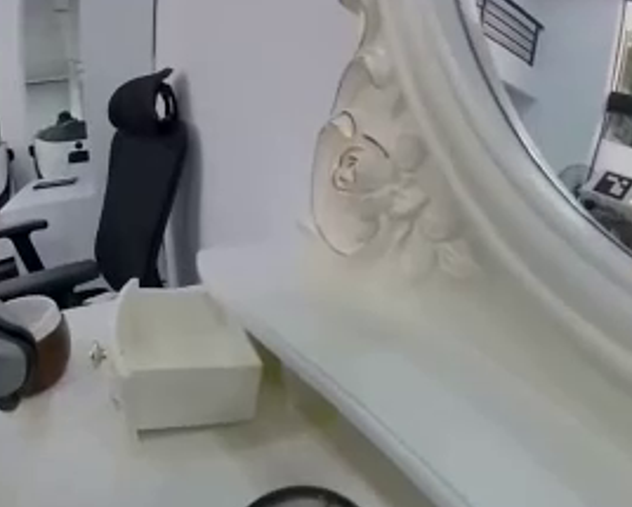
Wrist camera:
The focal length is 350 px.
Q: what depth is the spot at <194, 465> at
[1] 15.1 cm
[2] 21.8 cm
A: 2
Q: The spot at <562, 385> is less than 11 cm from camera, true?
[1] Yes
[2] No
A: 2
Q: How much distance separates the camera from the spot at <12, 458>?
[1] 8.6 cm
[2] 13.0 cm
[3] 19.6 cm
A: 3
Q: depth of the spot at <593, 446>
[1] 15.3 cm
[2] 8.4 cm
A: 1
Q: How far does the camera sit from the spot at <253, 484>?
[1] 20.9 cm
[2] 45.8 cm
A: 1
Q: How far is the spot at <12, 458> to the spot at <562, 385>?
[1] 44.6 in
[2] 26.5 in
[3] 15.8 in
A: 3
